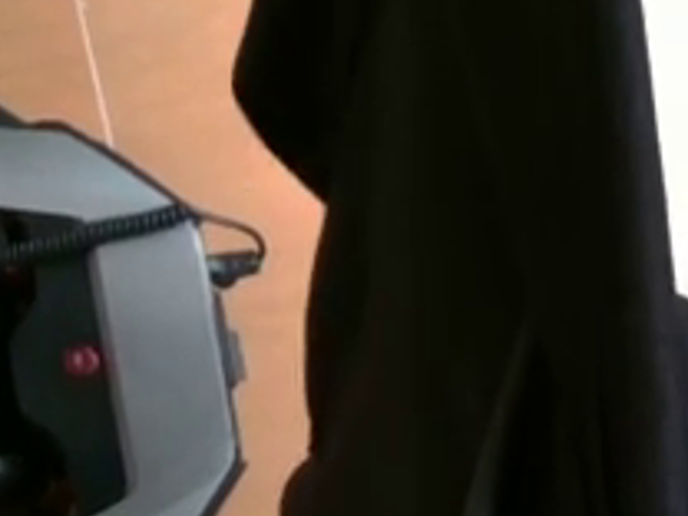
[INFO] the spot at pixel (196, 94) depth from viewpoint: 1.30 m.
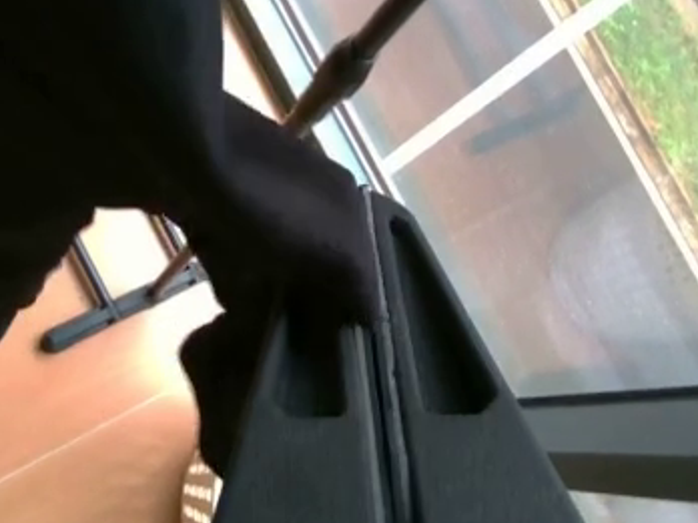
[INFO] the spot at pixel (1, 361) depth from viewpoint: 1.00 m.
